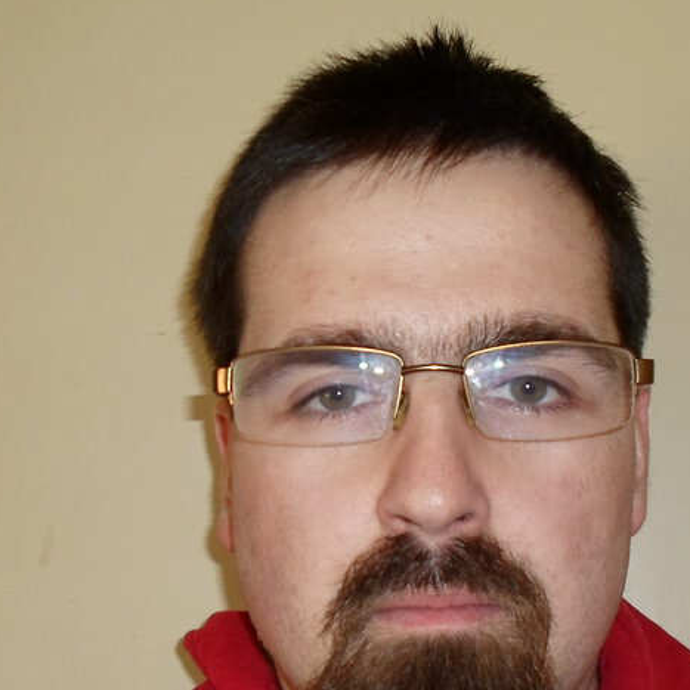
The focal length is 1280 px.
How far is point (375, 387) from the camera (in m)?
0.444
